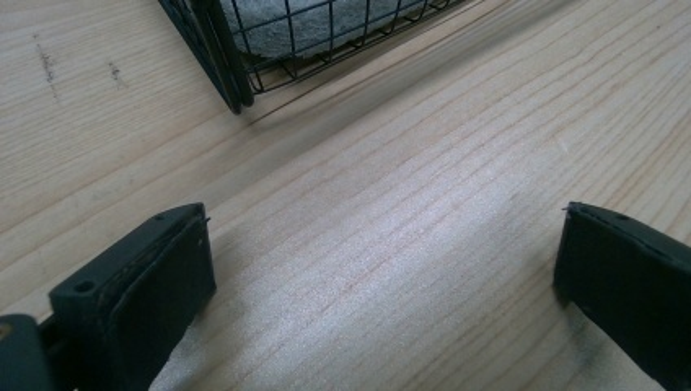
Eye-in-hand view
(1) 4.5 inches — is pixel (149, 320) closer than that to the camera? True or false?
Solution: true
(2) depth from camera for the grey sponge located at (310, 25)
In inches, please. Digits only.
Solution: 4.5
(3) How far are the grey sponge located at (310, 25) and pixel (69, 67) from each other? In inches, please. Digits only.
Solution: 3.9
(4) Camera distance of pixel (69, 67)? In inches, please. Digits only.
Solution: 5.3
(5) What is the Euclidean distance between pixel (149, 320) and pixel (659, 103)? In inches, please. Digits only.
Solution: 6.6
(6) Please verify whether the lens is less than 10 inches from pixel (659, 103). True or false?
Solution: true
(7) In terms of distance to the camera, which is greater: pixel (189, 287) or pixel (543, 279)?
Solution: pixel (543, 279)
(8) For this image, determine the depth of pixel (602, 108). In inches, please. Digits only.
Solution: 4.9
